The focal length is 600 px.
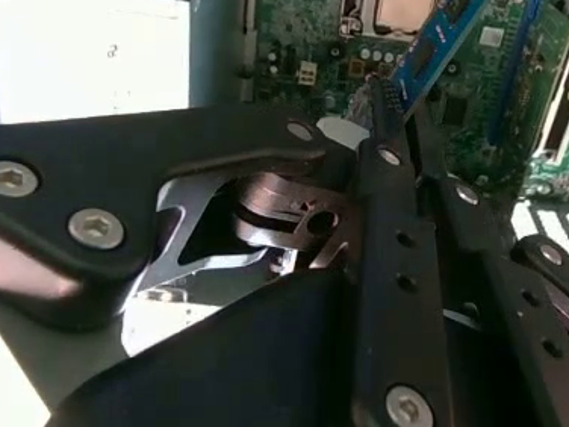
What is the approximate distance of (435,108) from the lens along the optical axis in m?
0.380

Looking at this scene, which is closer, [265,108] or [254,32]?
[265,108]

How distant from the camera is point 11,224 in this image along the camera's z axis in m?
0.074

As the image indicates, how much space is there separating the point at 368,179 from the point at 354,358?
1.90 inches

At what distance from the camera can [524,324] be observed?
8.6 cm

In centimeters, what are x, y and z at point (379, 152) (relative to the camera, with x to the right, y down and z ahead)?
(2.0, -1.3, 12.5)

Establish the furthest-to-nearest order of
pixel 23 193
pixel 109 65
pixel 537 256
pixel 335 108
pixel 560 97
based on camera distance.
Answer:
pixel 335 108, pixel 560 97, pixel 109 65, pixel 537 256, pixel 23 193

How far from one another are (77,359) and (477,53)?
1.105 ft

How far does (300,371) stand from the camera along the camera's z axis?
0.075 m

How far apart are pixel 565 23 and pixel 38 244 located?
0.939 feet

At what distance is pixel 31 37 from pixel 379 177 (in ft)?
0.571

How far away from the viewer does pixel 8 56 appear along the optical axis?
237mm

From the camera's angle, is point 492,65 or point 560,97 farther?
point 492,65

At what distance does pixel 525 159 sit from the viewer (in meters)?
0.319

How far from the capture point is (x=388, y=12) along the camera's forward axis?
0.343m

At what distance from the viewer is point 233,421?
0.067 m

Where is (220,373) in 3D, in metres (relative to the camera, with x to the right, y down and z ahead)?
(-0.007, 0.018, 0.072)

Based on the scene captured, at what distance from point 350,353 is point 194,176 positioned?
3.9 centimetres

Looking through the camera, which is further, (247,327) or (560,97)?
(560,97)

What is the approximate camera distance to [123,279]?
0.075 metres

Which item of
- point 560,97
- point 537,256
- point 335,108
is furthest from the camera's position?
point 335,108

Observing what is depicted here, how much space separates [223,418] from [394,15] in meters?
0.318

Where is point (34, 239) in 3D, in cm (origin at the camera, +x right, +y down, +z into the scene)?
(-2.9, 0.3, 7.3)
